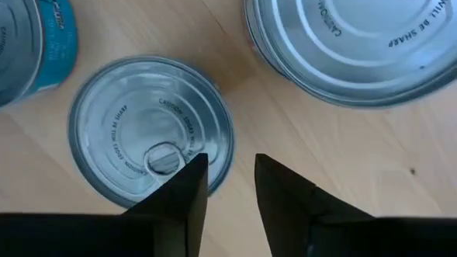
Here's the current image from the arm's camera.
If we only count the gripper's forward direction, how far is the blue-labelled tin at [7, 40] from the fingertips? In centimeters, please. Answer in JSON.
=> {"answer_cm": 3.0}
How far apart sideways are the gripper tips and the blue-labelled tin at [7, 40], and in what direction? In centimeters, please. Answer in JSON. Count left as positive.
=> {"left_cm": 10.9}
